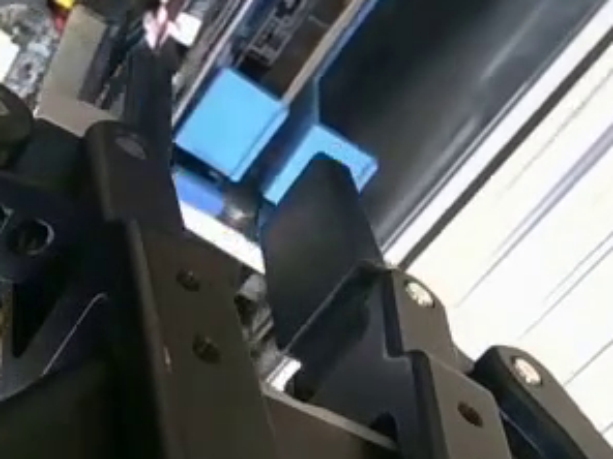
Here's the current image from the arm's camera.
the surface at x=324, y=56 range from camera (millimeters)	230
the surface at x=166, y=29 z distance from camera (millimeters)	293
the surface at x=117, y=340 depth value (millimeters)	86
depth offset the surface at x=404, y=73 relative to the surface at x=452, y=123 (millimeters)	57
the surface at x=83, y=141 z distance from camera (millimeters)	110
the surface at x=112, y=278 z-depth (millimeters)	91
